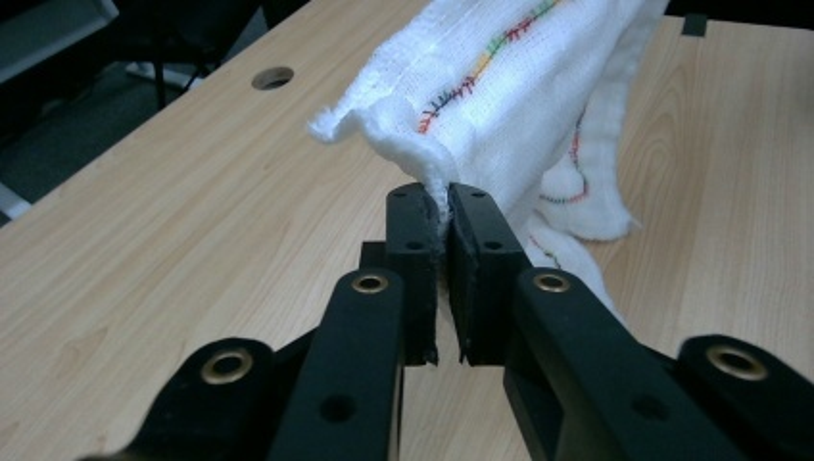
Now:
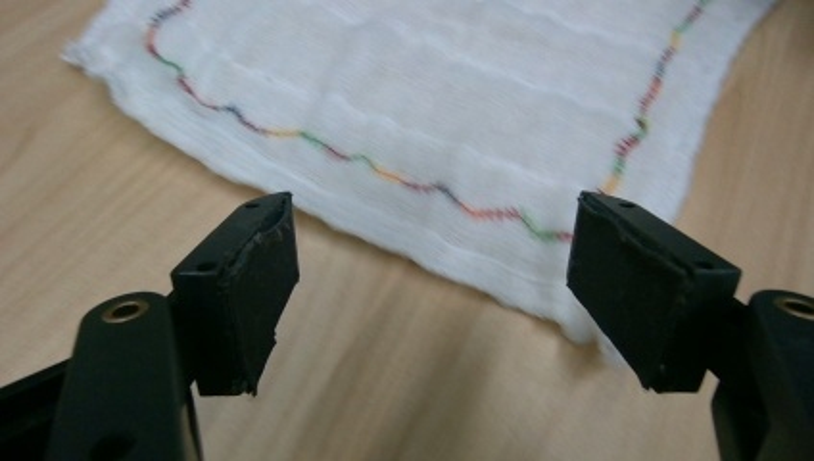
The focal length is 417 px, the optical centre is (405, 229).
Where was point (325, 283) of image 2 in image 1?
hidden
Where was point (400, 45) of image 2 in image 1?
hidden
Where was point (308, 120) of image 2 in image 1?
hidden
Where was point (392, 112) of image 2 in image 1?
hidden
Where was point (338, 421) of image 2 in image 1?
out of view
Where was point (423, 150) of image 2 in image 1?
hidden
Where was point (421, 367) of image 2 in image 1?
out of view
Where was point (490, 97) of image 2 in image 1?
hidden
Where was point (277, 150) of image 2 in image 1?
hidden
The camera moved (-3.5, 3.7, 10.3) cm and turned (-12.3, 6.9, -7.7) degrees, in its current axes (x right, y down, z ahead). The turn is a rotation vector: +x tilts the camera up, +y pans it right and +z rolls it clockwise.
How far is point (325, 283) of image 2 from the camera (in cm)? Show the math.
In image 1: hidden, so can't triangulate
Depth by eye ≈ 13.5 cm
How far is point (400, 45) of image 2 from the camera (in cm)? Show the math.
In image 1: hidden, so can't triangulate
Depth by eye ≈ 18.8 cm
